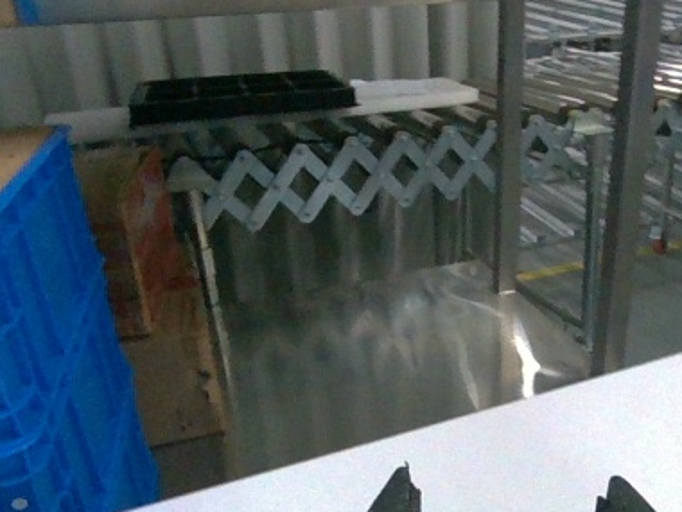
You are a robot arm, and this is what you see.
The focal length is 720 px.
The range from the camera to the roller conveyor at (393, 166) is 66 inches.
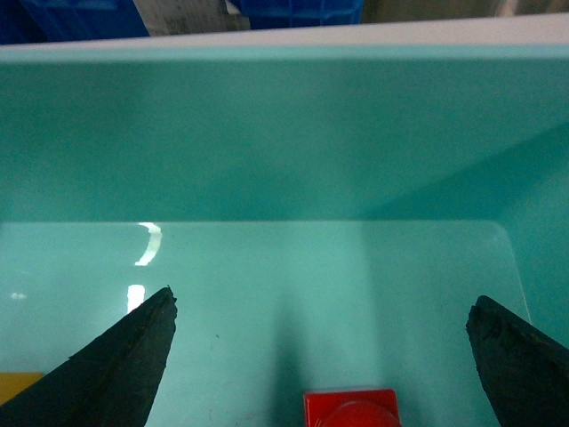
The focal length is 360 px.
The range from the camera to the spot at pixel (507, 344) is 3 inches.
